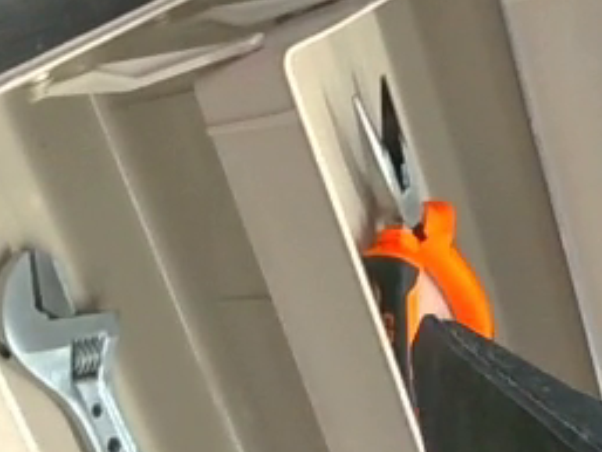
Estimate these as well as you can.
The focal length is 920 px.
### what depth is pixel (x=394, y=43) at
Looks like 0.438 meters.

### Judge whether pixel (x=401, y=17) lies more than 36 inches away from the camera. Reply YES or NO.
NO

